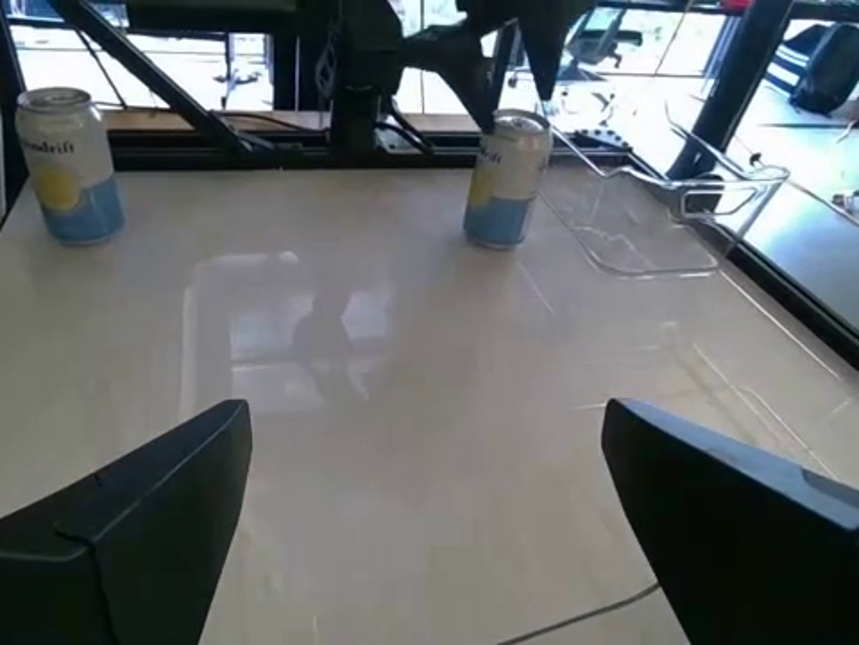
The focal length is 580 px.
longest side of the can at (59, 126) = 13 cm
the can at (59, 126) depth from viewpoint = 46 cm
